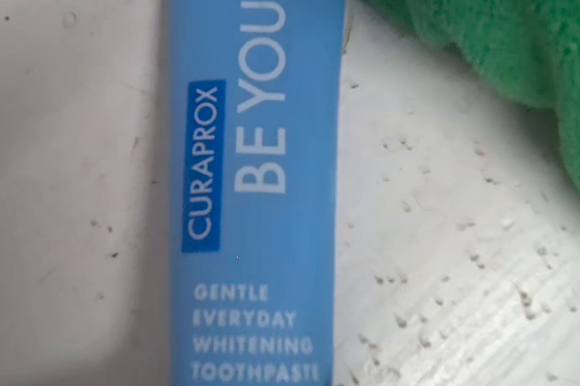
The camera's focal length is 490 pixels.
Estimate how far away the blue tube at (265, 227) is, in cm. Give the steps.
Physical span ≈ 3.1 cm
Edges: (175, 229), (334, 227)
Span in the image = √((334 - 175)² + (229 - 227)²) = 159 px
Depth = focal length · physical span / span in the image = 490 · 3.1 / 159 = 9.6 cm
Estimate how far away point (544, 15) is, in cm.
8.4
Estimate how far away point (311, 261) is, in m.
0.094
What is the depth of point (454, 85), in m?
0.110
